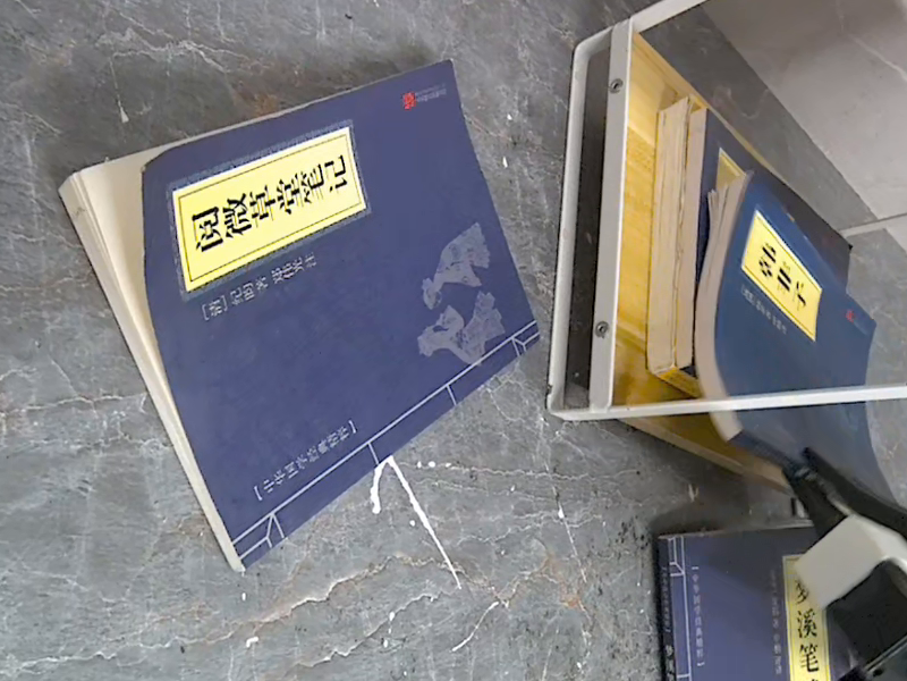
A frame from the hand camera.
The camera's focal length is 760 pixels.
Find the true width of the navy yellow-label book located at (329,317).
129 mm
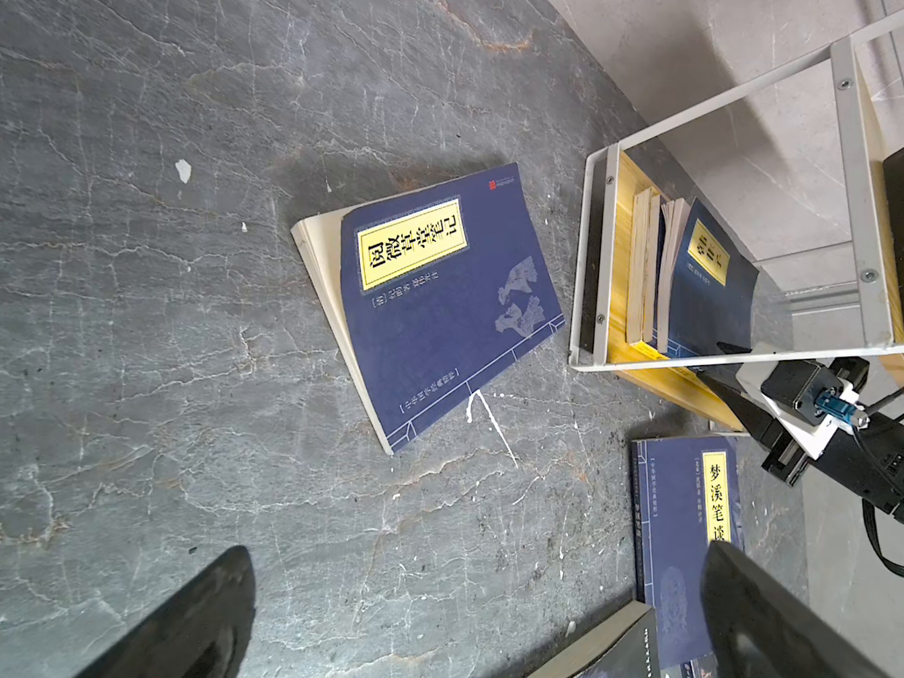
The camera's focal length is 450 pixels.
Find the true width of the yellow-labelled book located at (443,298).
131 mm
